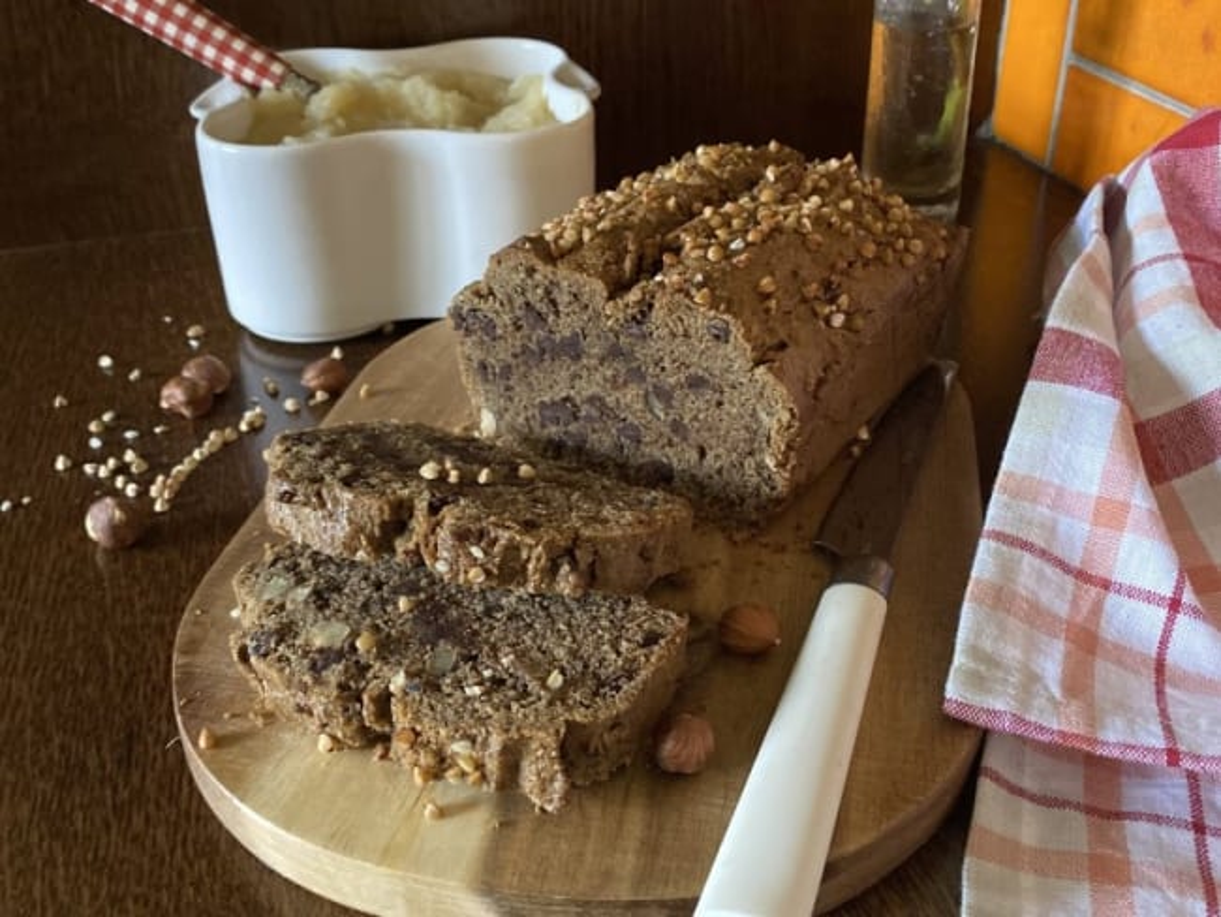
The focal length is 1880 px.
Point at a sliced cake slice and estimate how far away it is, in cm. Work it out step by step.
Location: (457, 668)
Endpoints: (239, 630), (664, 709)
Span in the image = √((664 - 239)² + (709 - 630)²) = 432 px
Actual span ≈ 10.4 cm
Distance = focal length × actual span / span in the image = 1880 × 10.4 / 432 = 45.3 cm
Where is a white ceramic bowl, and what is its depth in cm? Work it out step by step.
Location: (386, 196)
Endpoints: (216, 252), (592, 121)
Span in the image = √((592 - 216)² + (252 - 121)²) = 398 px
Actual span ≈ 12.7 cm
Distance = focal length × actual span / span in the image = 1880 × 12.7 / 398 = 60.0 cm
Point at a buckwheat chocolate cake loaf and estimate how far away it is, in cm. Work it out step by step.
Location: (709, 324)
Endpoints: (464, 373), (957, 271)
Span in the image = √((957 - 464)² + (373 - 271)²) = 503 px
Actual span ≈ 14.2 cm
Distance = focal length × actual span / span in the image = 1880 × 14.2 / 503 = 53.1 cm
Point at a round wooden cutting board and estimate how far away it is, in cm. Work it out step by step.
Location: (635, 808)
Endpoints: (196, 780), (945, 662)
Span in the image = √((945 - 196)² + (780 - 662)²) = 758 px
Actual span ≈ 17.9 cm
Distance = focal length × actual span / span in the image = 1880 × 17.9 / 758 = 44.4 cm
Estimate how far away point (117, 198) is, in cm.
68.2
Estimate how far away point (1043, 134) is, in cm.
73.3
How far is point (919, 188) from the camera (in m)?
0.684
